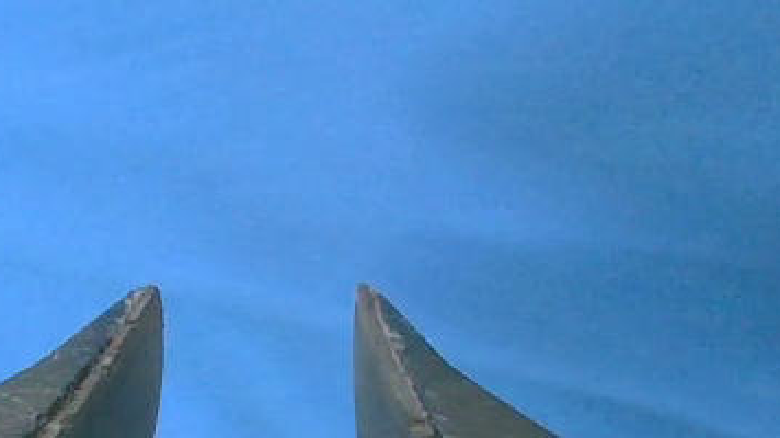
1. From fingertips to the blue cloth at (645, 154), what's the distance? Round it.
I estimate 9 cm.
